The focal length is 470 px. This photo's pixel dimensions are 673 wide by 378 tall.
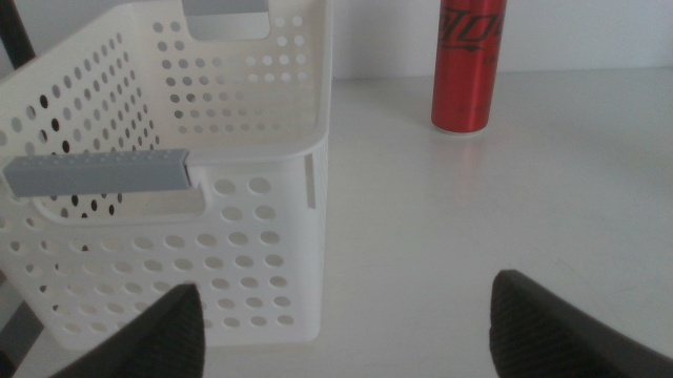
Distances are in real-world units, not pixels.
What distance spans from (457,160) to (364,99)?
0.166m

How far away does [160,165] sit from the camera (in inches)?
7.28

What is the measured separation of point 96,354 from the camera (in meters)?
0.083

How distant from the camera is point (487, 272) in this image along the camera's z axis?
314mm

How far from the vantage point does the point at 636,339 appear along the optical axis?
26.6 cm

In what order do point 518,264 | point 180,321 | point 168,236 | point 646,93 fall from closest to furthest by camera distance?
point 180,321 < point 168,236 < point 518,264 < point 646,93

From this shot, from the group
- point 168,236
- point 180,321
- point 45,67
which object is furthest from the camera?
point 45,67

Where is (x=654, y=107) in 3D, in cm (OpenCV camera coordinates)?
(33.4, -8.9, 50.9)

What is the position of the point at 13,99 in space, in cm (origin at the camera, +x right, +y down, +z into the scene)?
(-16.9, -4.7, 24.6)

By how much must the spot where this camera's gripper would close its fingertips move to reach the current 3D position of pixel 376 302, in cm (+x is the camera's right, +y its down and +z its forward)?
(1.8, 4.1, 17.7)

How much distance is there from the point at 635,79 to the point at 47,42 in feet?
2.310

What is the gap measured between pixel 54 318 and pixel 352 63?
1.492ft

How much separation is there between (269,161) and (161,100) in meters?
0.285

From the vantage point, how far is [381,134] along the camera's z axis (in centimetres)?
48.2

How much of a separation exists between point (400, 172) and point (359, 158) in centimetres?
4.5

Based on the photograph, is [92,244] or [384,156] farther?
[384,156]

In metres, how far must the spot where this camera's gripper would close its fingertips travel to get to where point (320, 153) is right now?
0.095

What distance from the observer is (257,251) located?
224 mm

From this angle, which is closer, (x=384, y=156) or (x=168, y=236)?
(x=168, y=236)

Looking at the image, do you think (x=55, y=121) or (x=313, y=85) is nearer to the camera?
(x=55, y=121)

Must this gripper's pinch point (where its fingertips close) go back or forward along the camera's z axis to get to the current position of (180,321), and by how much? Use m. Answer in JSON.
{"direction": "back", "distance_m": 0.019}

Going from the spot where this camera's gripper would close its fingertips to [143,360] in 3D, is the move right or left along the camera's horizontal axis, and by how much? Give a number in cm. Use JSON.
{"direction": "left", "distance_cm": 3.9}

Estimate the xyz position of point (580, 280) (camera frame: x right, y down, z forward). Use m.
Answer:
(0.153, 0.058, 0.305)

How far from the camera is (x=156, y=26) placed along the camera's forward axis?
0.401 metres

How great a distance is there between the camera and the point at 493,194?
1.269ft

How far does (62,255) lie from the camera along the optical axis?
0.735 ft

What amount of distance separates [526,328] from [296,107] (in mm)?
358
